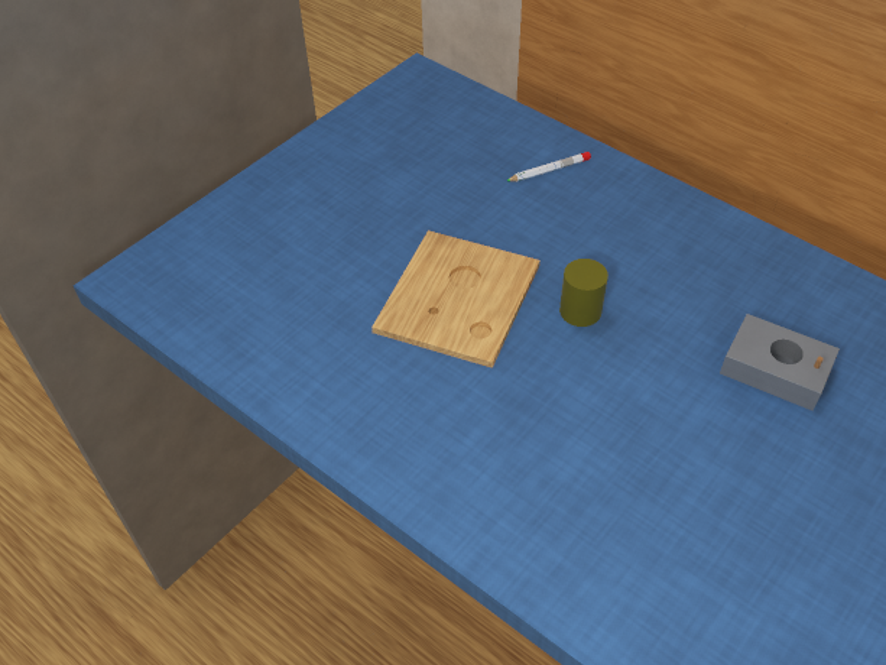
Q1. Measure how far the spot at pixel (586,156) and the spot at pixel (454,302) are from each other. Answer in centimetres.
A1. 25 cm

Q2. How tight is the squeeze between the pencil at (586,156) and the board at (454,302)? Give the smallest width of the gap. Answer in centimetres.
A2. 10 cm

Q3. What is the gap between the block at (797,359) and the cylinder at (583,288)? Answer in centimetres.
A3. 12 cm

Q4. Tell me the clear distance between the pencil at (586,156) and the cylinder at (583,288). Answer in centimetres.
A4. 17 cm

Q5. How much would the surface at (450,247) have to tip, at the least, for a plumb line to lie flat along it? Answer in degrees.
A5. 90°

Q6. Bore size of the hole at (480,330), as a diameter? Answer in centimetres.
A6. 2 cm

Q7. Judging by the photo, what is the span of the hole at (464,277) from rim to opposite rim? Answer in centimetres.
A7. 3 cm

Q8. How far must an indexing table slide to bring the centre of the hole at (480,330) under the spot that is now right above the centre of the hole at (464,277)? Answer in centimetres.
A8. 7 cm

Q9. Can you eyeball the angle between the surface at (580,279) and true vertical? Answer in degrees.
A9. 89°

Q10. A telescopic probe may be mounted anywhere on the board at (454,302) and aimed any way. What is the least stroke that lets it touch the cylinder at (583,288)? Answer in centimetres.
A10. 3 cm

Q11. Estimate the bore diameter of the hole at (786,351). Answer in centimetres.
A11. 3 cm

